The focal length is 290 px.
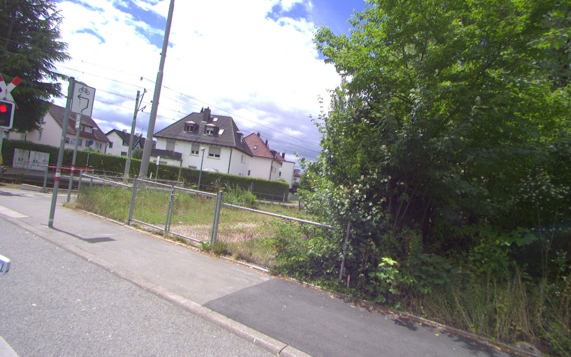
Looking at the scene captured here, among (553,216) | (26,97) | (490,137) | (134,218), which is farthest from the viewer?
(26,97)

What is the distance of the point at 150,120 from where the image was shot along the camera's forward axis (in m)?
13.3

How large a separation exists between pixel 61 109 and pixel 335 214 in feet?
216

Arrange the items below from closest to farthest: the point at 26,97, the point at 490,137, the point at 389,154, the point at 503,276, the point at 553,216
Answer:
the point at 389,154 → the point at 503,276 → the point at 553,216 → the point at 490,137 → the point at 26,97

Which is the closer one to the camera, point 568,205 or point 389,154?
point 389,154

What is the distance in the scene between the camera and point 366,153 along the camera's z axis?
4.69 m

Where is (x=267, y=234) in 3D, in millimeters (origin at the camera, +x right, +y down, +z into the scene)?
(-520, 1593, 8660)

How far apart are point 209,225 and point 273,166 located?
49763mm

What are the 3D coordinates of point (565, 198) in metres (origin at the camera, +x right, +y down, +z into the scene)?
(4.18, 0.29, 4.36)

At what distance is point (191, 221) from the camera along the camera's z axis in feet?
29.2

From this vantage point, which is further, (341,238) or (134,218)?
(134,218)

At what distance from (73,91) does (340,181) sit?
5848 millimetres

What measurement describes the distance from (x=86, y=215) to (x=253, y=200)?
7861 millimetres

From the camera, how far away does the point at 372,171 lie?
15.1 feet

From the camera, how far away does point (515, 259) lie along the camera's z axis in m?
4.86

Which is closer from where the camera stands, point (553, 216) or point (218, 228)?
point (553, 216)

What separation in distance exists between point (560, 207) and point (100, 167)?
28.3m

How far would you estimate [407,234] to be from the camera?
4233 millimetres

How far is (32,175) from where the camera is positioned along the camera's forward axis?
2003cm

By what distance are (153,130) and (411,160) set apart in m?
12.1

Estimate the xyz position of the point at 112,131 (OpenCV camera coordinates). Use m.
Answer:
(-40.13, -10.44, 68.90)

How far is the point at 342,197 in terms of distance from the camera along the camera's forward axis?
5.29m

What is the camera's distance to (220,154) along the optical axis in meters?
40.7
